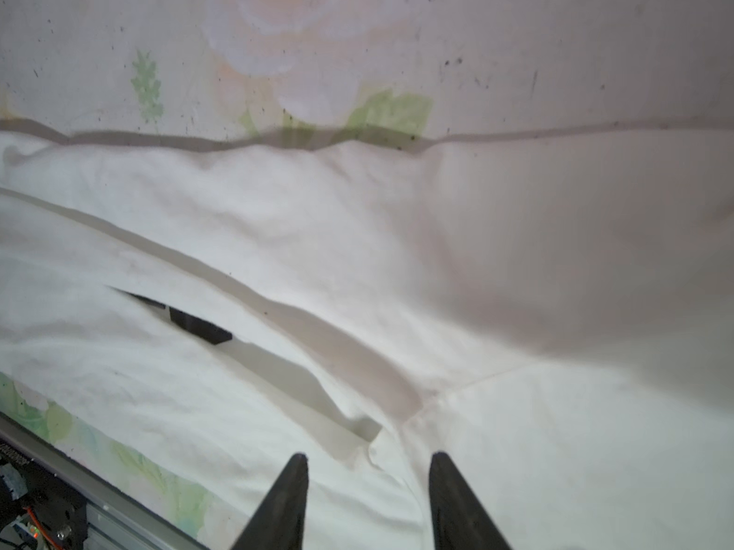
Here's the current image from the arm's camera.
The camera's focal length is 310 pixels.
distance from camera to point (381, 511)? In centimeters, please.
about 17.9cm
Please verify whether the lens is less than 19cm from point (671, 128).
yes
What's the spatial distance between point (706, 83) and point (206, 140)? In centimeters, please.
about 21.7cm
